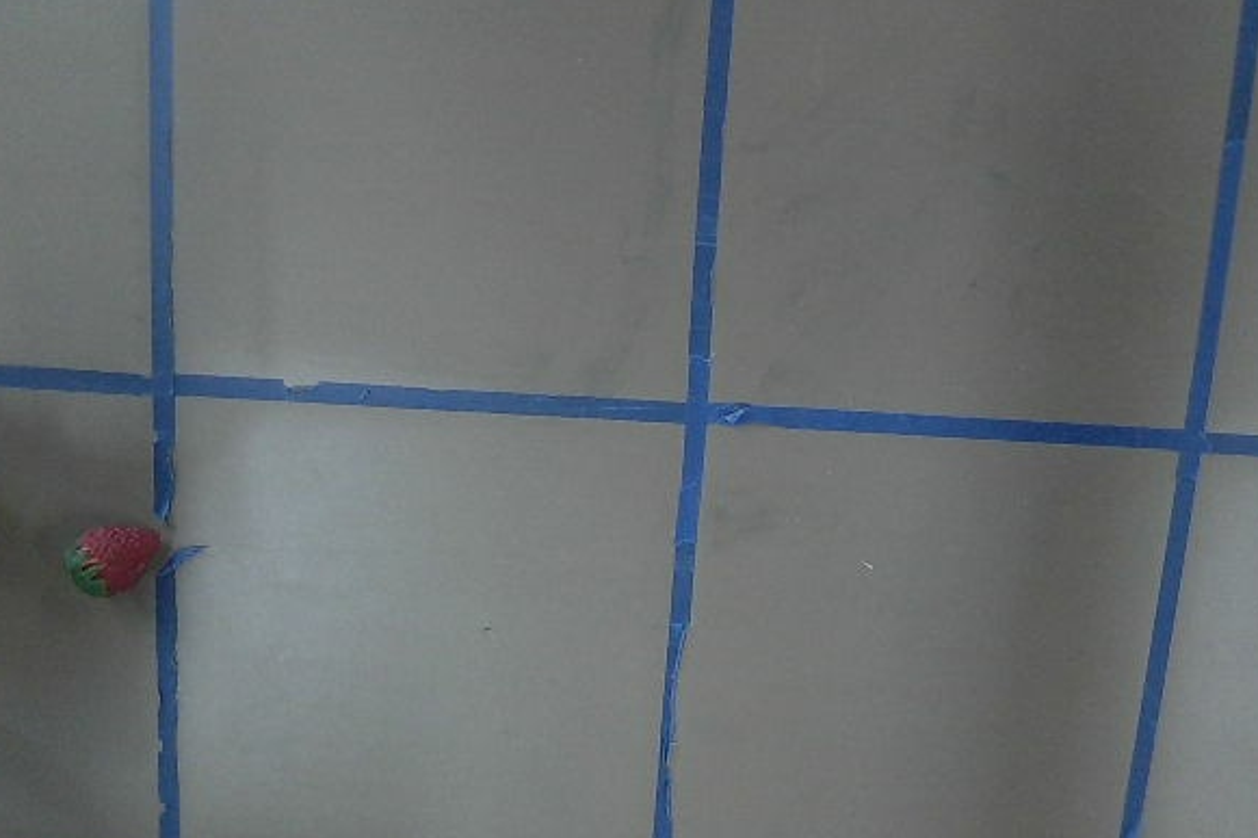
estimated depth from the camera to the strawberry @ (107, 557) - 44 cm.
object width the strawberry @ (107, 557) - 3 cm.
